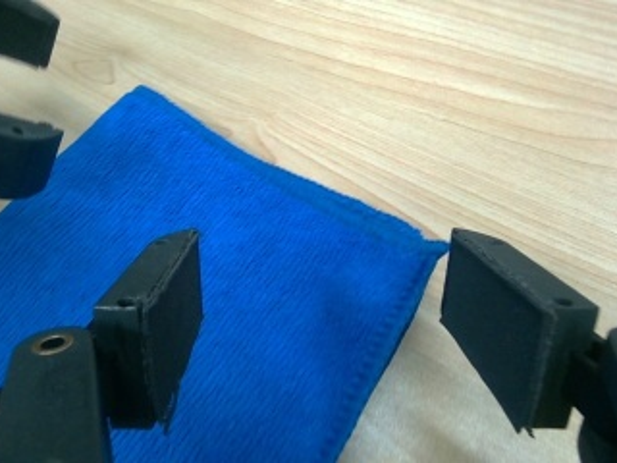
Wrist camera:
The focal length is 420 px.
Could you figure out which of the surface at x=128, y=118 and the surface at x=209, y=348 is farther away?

The surface at x=128, y=118.

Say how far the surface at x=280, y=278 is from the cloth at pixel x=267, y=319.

Approx. 0.7 inches.

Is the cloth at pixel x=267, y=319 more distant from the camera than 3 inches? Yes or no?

Yes.

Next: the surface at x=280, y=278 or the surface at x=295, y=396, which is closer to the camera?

The surface at x=295, y=396.

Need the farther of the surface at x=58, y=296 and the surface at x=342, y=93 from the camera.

The surface at x=342, y=93.

